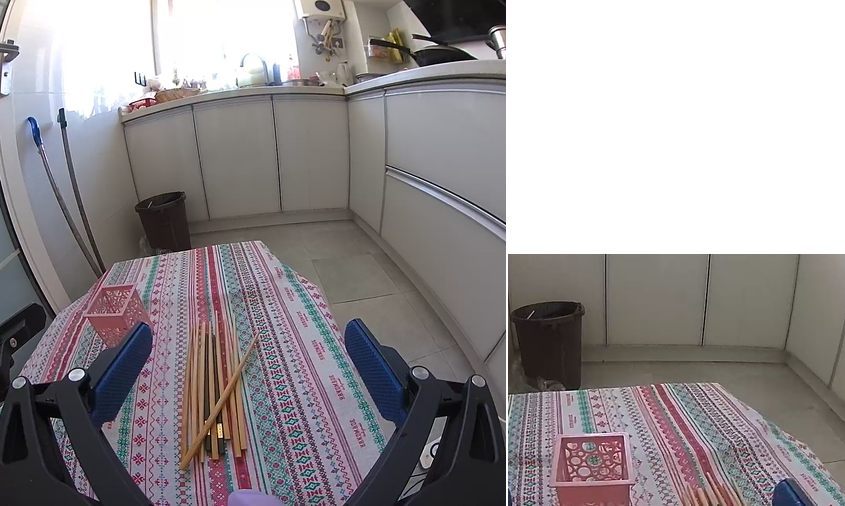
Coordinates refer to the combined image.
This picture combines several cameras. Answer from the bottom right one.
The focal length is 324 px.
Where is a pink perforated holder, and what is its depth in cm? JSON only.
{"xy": [593, 485], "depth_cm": 27.8}
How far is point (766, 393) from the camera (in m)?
1.198
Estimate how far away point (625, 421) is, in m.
0.528
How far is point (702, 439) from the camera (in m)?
0.489
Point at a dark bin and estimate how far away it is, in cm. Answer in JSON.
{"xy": [550, 344], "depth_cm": 100.4}
